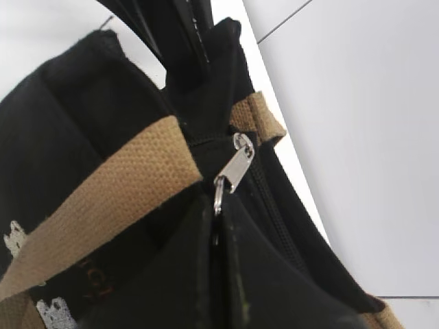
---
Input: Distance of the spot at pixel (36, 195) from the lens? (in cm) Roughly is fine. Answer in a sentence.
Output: From where the picture was taken, the spot at pixel (36, 195) is about 16 cm away.
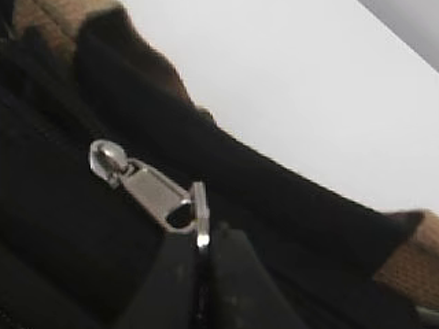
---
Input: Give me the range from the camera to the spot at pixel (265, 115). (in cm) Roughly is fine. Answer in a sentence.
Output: The camera sees the spot at pixel (265, 115) at a depth of 41 cm.
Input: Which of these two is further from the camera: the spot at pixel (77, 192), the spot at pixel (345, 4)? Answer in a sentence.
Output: In terms of distance to the camera, between the spot at pixel (77, 192) and the spot at pixel (345, 4) the larger belongs to the spot at pixel (345, 4).
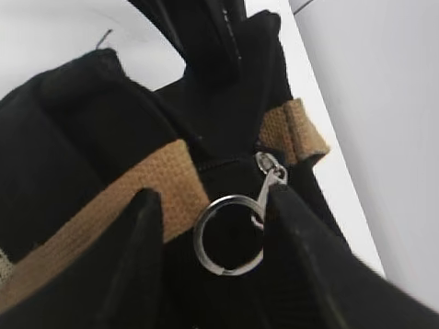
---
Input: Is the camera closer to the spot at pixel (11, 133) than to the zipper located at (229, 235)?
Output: No
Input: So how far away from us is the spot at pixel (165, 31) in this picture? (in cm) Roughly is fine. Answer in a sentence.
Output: Looking through the camera, the spot at pixel (165, 31) is about 20 cm away.
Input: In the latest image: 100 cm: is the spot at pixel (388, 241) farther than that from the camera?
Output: No
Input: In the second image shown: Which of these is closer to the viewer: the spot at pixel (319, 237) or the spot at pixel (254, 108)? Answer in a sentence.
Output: Of the spot at pixel (319, 237) and the spot at pixel (254, 108), nearest the camera position is the spot at pixel (319, 237).
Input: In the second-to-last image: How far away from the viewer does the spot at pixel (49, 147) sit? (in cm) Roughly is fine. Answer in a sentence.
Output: Seen from the camera, the spot at pixel (49, 147) lies at a depth of 16 cm.
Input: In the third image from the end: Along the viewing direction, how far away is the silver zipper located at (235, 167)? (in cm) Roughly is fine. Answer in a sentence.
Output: The distance from the camera to the silver zipper located at (235, 167) is 13 cm.
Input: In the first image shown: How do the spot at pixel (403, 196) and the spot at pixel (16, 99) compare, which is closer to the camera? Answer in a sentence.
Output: Of the spot at pixel (403, 196) and the spot at pixel (16, 99), the camera is closer to the spot at pixel (16, 99).
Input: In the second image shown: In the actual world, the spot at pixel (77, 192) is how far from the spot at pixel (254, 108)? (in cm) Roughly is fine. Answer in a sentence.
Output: From the spot at pixel (77, 192) to the spot at pixel (254, 108) it is 26 cm.
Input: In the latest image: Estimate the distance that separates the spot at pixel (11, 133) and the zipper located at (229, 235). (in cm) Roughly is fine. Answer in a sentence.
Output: The segment joining the spot at pixel (11, 133) and the zipper located at (229, 235) has a length of 9 cm.
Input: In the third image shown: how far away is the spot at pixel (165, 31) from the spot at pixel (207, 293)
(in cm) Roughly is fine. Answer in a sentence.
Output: As the crow flies, the spot at pixel (207, 293) to the spot at pixel (165, 31) is 11 cm.
